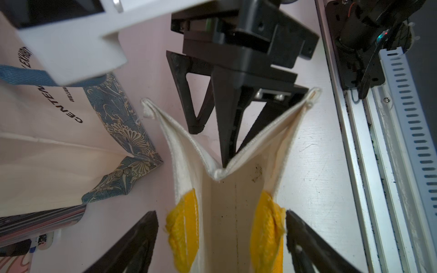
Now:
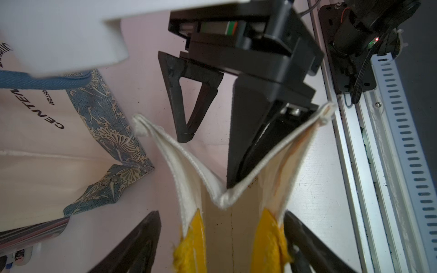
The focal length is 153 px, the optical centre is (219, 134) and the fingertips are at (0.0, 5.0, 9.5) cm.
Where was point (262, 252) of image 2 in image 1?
[258, 225]
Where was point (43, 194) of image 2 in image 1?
[65, 181]
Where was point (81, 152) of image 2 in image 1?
[98, 144]
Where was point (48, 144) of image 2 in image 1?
[70, 135]
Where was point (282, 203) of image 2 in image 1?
[276, 181]
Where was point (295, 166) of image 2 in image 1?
[287, 147]
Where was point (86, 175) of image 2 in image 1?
[101, 166]
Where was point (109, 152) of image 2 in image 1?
[121, 145]
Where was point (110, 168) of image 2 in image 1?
[123, 160]
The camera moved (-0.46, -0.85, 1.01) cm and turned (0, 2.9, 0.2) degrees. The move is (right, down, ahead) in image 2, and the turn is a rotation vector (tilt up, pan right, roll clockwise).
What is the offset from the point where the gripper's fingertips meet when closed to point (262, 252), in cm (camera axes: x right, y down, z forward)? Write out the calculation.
Match in image 1: (258, 225)
Lens distortion: small
Without the rotation = (258, 225) rotated by (0, -2.9, -0.2) degrees = (250, 224)
Shift in y = 224 - 252 = -28 px
Pixels from centre = 224 - 134 = 90 px
Depth = (focal length × move down - pixels from centre × move ahead) / shift = (153 × (-0.85) - 90 × 1.01) / (-28) = (-130.05 - 90.9) / (-28) = -220.95 / (-28) = 7.9 cm
Right of the camera ≈ 2.2 cm
Down from the camera ≈ 5.7 cm
Offset = (right, down, depth) - fingertips = (2.2, 5.7, 7.9) - (0.0, 5.0, 9.5) = (2.2, 0.7, -1.6) cm
Would the fingertips close on that exact spot? maybe
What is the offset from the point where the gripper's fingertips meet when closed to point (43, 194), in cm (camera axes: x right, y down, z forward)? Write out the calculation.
Match in image 1: (65, 181)
Lens distortion: small
Without the rotation = (65, 181) rotated by (0, -2.9, -0.2) degrees = (49, 184)
Shift in y = 184 - 194 = -10 px
Pixels from centre = 184 - 134 = 50 px
Depth = (focal length × move down - pixels from centre × move ahead) / shift = (153 × (-0.85) - 50 × 1.01) / (-10) = (-130.05 - 50.5) / (-10) = -180.55 / (-10) = 18.1 cm
Right of the camera ≈ -20.8 cm
Down from the camera ≈ 6.7 cm
Offset = (right, down, depth) - fingertips = (-20.8, 6.7, 18.1) - (0.0, 5.0, 9.5) = (-20.8, 1.7, 8.6) cm
Would the fingertips close on that exact spot? no
